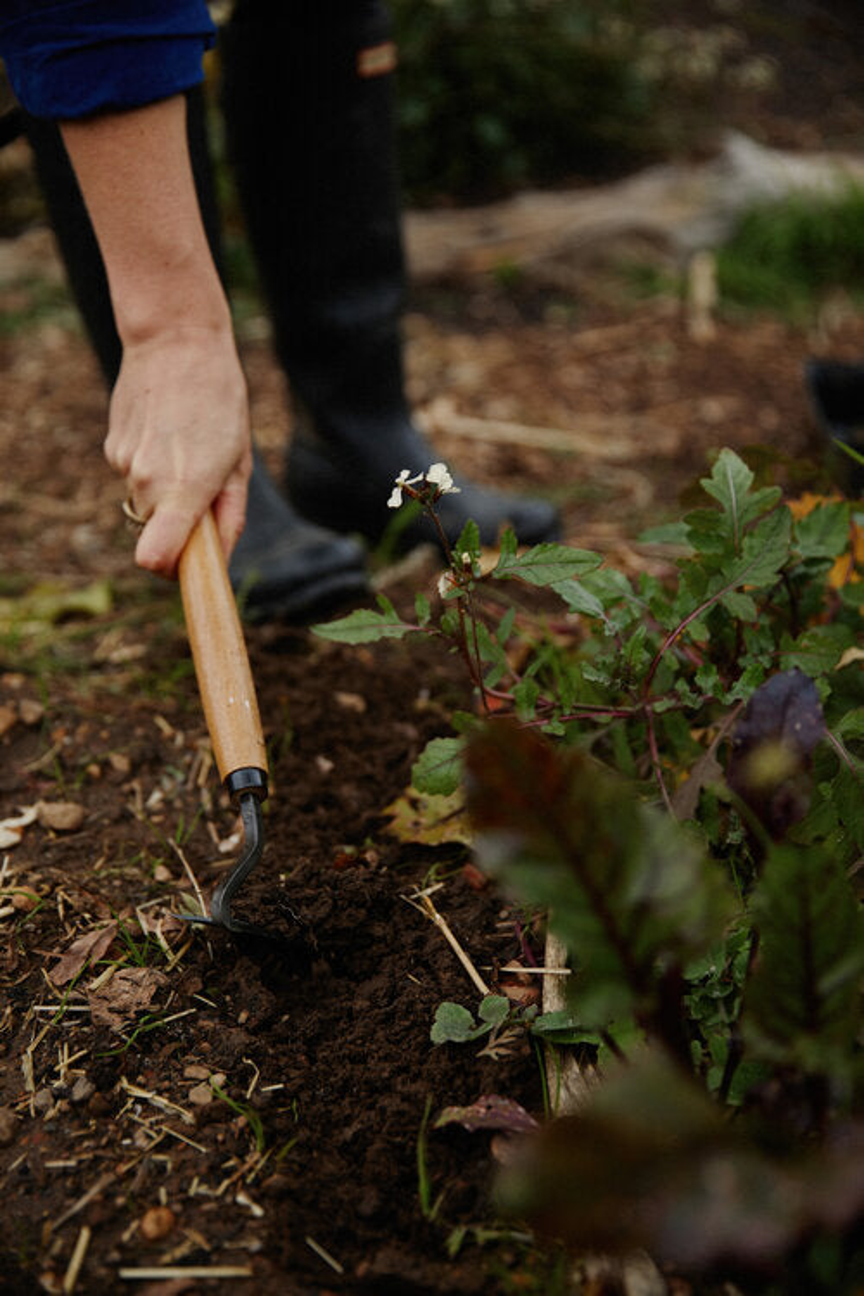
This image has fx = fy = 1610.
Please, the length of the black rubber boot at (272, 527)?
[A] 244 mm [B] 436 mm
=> [B] 436 mm
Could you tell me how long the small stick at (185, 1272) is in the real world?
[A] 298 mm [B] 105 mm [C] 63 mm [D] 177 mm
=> [C] 63 mm
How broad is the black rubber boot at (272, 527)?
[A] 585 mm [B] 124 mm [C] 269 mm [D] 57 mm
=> [B] 124 mm
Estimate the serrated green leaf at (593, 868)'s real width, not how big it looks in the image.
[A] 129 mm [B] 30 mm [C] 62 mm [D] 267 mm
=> [C] 62 mm
